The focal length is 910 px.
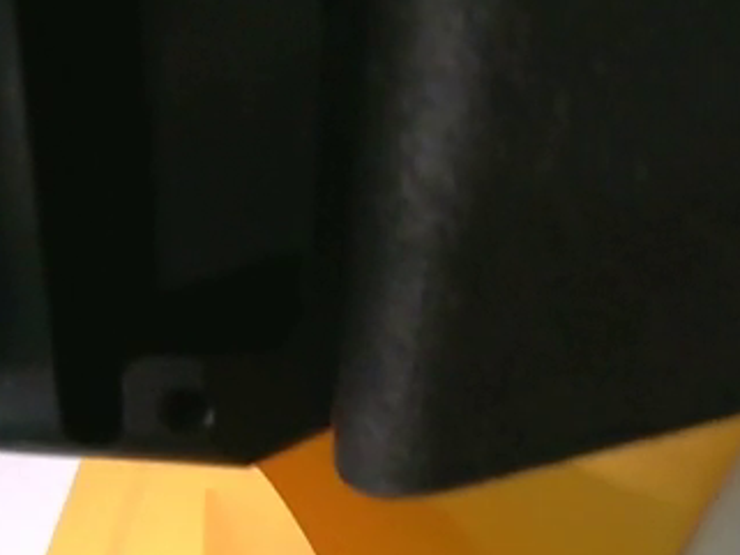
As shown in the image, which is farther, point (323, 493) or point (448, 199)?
point (323, 493)

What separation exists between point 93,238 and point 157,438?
14mm

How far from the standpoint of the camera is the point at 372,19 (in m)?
0.040

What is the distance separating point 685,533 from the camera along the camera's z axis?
0.333 feet

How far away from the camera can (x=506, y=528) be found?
0.107 m

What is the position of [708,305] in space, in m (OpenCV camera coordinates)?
(0.015, 0.001, 0.041)

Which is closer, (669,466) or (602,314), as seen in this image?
(602,314)

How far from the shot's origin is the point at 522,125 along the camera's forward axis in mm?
38

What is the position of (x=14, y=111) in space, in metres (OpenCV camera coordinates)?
(-0.017, -0.008, 0.043)

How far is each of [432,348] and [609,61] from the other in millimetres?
14

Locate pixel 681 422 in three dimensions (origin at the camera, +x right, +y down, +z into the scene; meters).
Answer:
(0.014, 0.007, 0.043)

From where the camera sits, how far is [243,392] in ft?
0.172

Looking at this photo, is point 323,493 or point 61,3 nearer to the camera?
point 61,3

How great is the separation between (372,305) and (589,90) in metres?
0.013

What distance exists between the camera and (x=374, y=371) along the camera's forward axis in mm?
44

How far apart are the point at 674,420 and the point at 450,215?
0.015 m

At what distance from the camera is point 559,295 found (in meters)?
0.041

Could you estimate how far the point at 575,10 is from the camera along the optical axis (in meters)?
0.036

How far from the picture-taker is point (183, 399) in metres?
0.053
